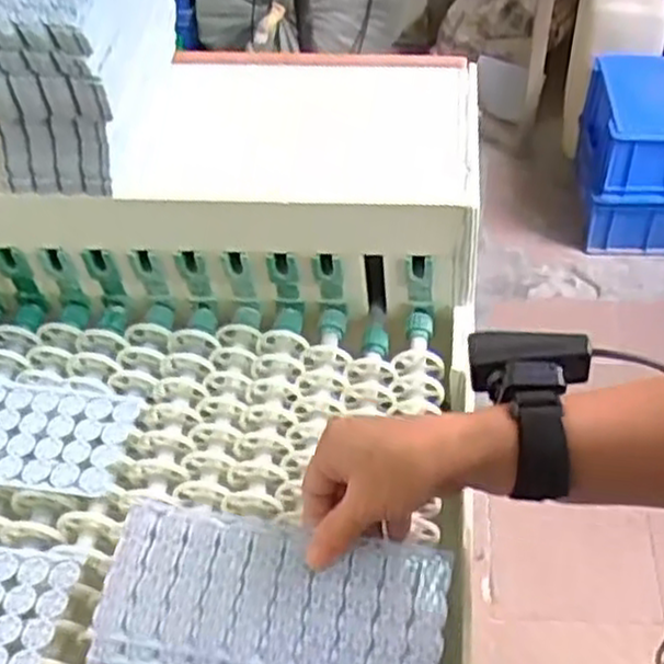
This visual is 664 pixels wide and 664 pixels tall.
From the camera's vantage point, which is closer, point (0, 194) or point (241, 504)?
point (241, 504)

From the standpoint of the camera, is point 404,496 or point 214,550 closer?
point 404,496

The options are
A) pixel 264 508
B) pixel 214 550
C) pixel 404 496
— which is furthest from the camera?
pixel 264 508

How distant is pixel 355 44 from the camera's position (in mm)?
2373

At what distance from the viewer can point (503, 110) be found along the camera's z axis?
2.27 metres

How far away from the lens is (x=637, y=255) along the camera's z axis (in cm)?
194.2

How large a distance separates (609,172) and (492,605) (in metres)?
0.99

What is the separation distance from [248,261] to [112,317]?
125 mm

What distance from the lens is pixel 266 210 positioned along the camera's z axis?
62.9 centimetres

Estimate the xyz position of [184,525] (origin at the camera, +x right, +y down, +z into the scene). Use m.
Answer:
(-0.088, 0.118, 0.513)

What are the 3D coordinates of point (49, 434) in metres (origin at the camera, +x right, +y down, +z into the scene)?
(-0.195, 0.073, 0.606)

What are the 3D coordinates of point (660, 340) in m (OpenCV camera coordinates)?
(0.839, 0.019, 2.038)

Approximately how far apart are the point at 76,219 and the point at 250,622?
0.34 meters

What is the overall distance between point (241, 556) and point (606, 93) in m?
1.52

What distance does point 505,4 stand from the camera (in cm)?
215.2

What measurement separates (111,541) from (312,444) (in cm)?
14.9

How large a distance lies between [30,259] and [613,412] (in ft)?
1.56

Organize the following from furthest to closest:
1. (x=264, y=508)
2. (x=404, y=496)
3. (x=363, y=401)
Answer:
1. (x=363, y=401)
2. (x=264, y=508)
3. (x=404, y=496)

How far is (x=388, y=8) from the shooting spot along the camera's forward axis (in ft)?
7.91

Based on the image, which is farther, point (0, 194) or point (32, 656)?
point (0, 194)

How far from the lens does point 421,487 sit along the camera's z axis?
1.477 feet

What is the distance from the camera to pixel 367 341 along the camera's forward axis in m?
0.65

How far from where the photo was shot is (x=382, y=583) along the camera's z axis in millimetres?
476
